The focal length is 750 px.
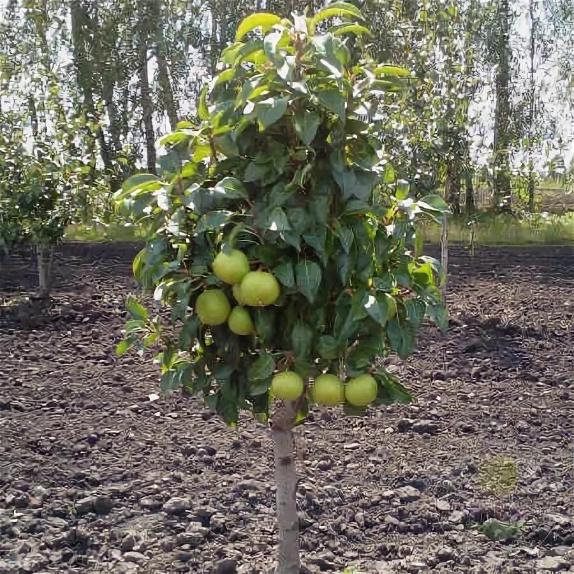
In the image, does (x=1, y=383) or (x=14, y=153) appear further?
(x=14, y=153)

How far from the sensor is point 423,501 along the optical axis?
3285mm

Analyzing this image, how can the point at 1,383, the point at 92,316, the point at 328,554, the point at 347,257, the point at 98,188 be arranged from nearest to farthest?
the point at 347,257 < the point at 328,554 < the point at 1,383 < the point at 92,316 < the point at 98,188

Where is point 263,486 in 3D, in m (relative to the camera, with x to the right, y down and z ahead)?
(-0.11, 0.92, 3.43)

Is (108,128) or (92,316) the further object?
(108,128)

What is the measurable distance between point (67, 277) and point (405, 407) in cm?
449

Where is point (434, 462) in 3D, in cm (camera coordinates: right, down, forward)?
(72, 86, 364)

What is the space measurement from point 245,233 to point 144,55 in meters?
7.79

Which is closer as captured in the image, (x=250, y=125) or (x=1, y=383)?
(x=250, y=125)

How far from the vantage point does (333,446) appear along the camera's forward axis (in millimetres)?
3871

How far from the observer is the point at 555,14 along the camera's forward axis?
8539 mm

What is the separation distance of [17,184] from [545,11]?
614 centimetres

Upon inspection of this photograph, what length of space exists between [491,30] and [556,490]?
6.33 metres

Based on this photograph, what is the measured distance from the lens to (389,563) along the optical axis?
2.85 metres

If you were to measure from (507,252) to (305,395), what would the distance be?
6.66 metres

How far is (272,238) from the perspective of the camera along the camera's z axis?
1898 millimetres

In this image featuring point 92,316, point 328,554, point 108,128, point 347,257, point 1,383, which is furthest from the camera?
point 108,128

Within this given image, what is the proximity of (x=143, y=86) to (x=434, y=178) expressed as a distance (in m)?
4.40

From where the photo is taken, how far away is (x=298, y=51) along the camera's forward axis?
6.19 ft

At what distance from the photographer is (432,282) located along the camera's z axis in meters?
2.16

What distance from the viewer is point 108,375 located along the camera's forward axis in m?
4.88

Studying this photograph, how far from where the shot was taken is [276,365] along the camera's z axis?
83.6 inches

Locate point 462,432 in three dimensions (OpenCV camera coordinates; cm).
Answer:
(94, 78, 401)
